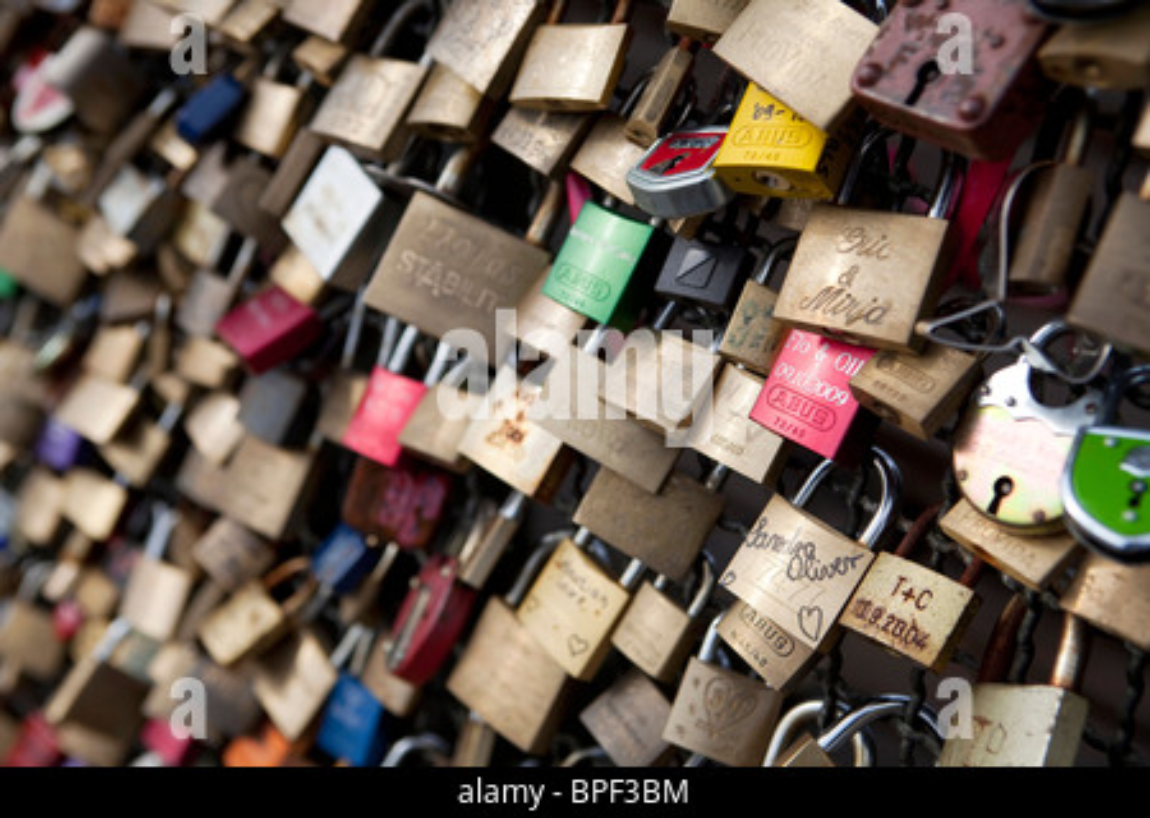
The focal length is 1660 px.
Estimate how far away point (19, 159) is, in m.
1.089
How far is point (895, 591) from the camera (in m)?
0.602
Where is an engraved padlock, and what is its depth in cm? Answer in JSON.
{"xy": [1018, 446], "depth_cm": 58.3}
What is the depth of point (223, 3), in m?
0.872
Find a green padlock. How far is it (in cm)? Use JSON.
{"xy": [599, 264], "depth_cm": 69.0}
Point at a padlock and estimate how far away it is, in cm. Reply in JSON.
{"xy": [867, 267], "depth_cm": 60.0}
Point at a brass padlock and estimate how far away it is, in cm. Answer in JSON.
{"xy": [512, 671], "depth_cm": 75.7}
